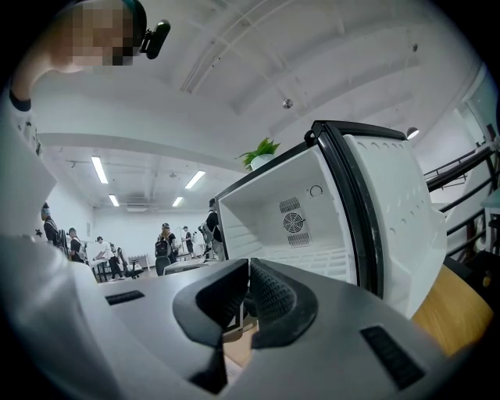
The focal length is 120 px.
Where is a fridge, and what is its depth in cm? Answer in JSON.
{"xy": [341, 207], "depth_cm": 19.0}
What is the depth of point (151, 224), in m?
3.881
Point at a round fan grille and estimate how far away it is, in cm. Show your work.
Pixel: (292, 223)
Endpoints: (286, 229), (300, 215)
Span in pixels = sqrt((300 - 286)**2 + (229 - 215)**2) = 20 px
True span ~ 7.9 cm
Depth = focal length * true span / span in pixels = 120 * 7.9 / 20 = 47.4 cm
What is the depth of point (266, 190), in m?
0.405
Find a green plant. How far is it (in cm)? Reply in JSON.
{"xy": [266, 148], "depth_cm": 41.4}
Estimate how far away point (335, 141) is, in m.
0.160
